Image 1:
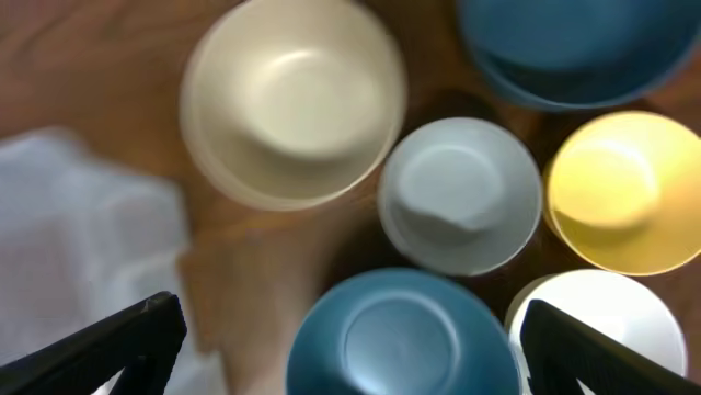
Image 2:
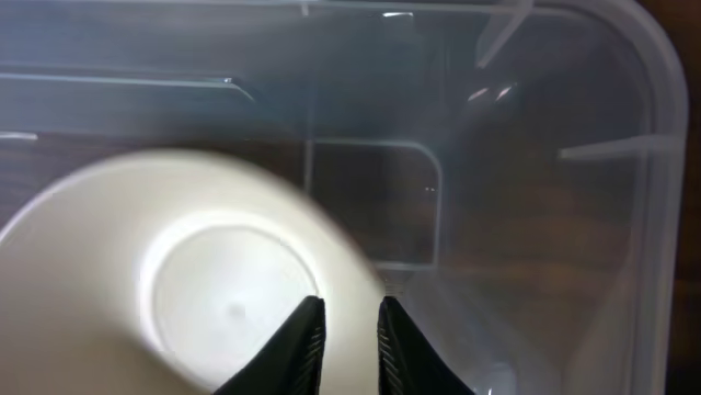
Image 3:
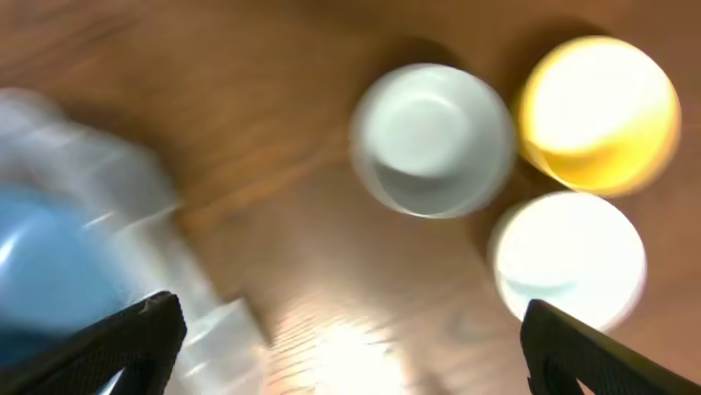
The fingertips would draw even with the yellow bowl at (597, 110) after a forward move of 25.8 centimetres.
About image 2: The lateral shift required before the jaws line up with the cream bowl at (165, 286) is 8.8 centimetres left.
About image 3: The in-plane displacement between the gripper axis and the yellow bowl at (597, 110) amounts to 22.9 centimetres right and 0.8 centimetres up.
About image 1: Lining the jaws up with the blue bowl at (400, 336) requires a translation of 4.6 centimetres right and 17.2 centimetres down.
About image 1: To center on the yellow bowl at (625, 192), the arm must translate right.
